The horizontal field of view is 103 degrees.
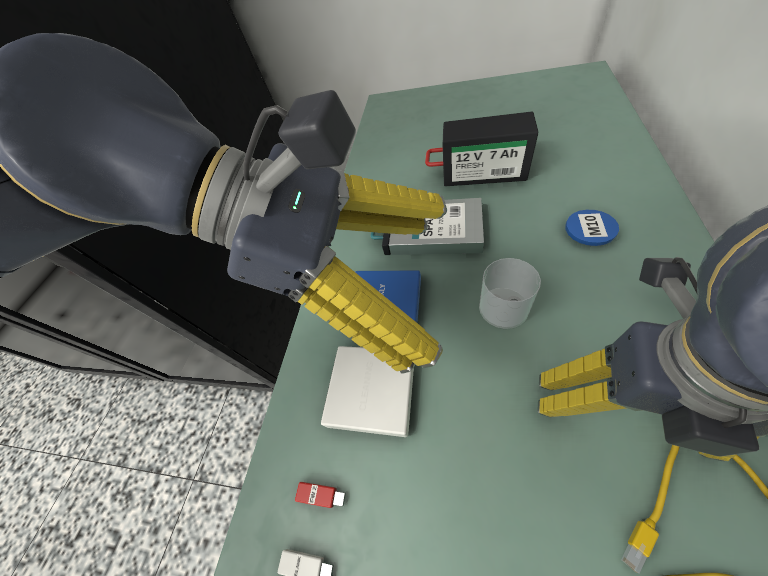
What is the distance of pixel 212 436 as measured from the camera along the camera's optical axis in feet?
4.176

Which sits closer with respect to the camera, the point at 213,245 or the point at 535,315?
the point at 535,315

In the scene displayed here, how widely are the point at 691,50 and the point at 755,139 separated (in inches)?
9.14

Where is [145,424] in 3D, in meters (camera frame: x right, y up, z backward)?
(-1.073, -0.614, -1.362)

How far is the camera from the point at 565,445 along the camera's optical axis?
1.065 feet

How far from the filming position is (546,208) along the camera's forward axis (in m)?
0.512

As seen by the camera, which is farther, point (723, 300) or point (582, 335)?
point (582, 335)

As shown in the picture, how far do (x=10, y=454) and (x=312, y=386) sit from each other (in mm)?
2018

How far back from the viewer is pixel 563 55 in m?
0.884

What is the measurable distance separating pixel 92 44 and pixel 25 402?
2.320 m

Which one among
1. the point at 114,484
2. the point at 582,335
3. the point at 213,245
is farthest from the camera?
the point at 114,484

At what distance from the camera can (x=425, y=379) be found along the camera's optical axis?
391 millimetres

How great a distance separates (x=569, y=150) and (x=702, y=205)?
0.224m

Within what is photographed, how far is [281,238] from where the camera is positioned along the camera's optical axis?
0.182 metres

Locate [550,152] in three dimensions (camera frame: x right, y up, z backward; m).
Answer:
(0.324, 0.263, -0.588)

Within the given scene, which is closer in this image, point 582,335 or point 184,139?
point 184,139

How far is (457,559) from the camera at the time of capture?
11.45 inches

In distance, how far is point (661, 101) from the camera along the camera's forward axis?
581 millimetres

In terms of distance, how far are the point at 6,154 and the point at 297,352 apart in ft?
1.166

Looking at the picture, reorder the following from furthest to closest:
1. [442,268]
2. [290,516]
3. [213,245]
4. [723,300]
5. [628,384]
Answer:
[213,245], [442,268], [290,516], [628,384], [723,300]

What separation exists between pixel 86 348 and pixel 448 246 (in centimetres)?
127.5

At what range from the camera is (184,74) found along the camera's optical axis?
0.728 m

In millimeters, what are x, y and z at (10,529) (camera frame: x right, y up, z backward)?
(-1503, -972, -1218)
